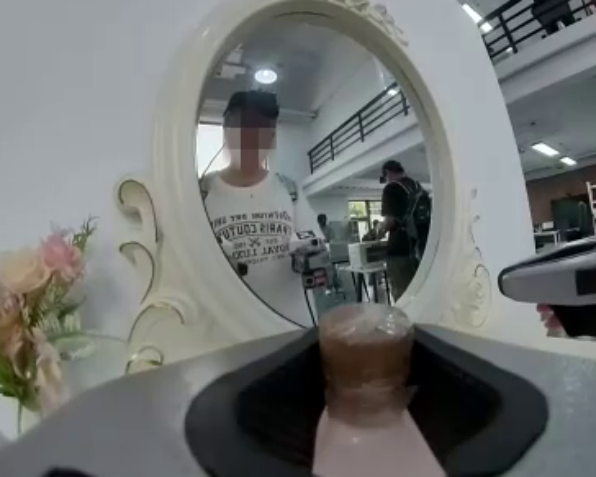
I'd like to know which is nearer the camera: the point at 521,117 or the point at 241,81.
point at 241,81
what is distance of the point at 419,294 to the camera
I need it in cm.
40
What's the depth of the point at 488,287 in this frame (cm)?
45
Check whether the distance from the camera to the point at 419,286 is below 89 centimeters.
Yes.
So how far is the point at 469,320 from the point at 241,81 (cm)?
60
How far is the point at 354,58 from where the picture was taken (cm)?
41
